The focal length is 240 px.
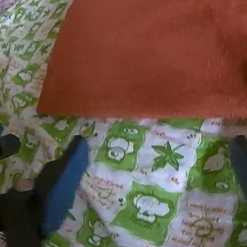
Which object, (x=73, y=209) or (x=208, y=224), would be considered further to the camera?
(x=73, y=209)

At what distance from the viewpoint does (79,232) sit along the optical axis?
7.58 inches

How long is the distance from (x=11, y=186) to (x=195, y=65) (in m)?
0.236

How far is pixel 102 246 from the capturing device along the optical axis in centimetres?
17.9

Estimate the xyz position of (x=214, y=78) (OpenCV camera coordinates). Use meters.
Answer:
(0.069, -0.033, 0.169)

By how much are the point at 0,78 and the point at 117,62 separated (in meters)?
0.267

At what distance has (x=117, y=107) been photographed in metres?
0.202

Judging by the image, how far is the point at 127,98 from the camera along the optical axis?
0.198m

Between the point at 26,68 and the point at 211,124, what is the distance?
0.949 ft

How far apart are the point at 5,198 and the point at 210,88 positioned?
0.497ft

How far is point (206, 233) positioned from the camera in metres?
0.143

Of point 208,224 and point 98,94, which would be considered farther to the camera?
point 98,94

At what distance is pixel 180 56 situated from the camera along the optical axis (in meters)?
0.185

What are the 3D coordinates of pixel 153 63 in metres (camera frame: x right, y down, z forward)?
(0.025, -0.050, 0.194)

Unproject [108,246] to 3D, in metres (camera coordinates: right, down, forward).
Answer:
(-0.015, 0.102, 0.177)

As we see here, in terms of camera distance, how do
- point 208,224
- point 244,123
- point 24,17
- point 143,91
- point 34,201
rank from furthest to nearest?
point 24,17, point 143,91, point 244,123, point 208,224, point 34,201

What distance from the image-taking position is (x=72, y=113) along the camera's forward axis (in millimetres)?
236

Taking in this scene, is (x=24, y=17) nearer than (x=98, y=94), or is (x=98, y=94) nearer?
(x=98, y=94)

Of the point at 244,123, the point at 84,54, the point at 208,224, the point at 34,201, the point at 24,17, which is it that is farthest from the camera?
the point at 24,17

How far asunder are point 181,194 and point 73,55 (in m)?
0.173

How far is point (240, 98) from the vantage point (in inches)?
6.09

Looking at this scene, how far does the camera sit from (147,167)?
18.7 cm

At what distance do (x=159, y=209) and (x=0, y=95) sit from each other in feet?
0.983
